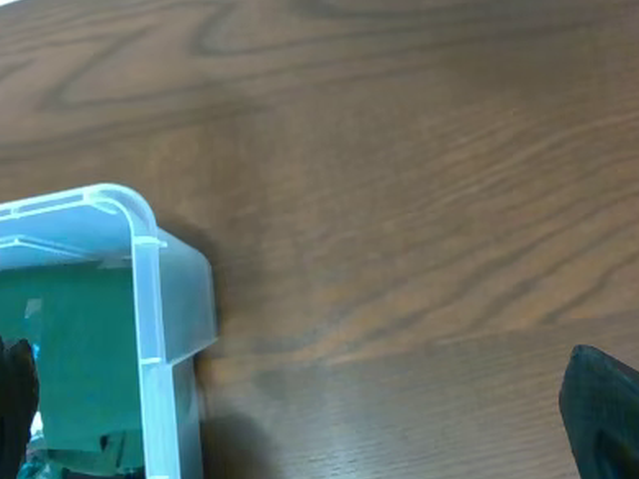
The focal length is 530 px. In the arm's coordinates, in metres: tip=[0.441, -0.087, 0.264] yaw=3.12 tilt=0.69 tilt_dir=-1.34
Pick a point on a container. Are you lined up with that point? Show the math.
Container: at (90, 223)
Where the gripper would land if it went straight down: (380, 340)
Gap right in the image ≈ -0.152 m
Gap up in the image ≈ 0.063 m
Image right, in the arm's axes = (cos(yaw), sin(yaw)) = (cos(3.12), sin(3.12)) = (-1.000, 0.022)
Image up, in the arm's axes = (-sin(yaw), cos(yaw)) = (-0.022, -1.000)
Move = gap right × image right + gap up × image up = -0.152 × (-1.000, 0.022) + 0.063 × (-0.022, -1.000) = (0.151, -0.066) m
Goal = tip + move = (0.441, -0.087) + (0.151, -0.066) = (0.592, -0.153) m
Distance to move = √(0.151² + (-0.066)²) = 0.165 m
Lined up (within 0.02 m)? 0.165 ≥ 0.02, so no
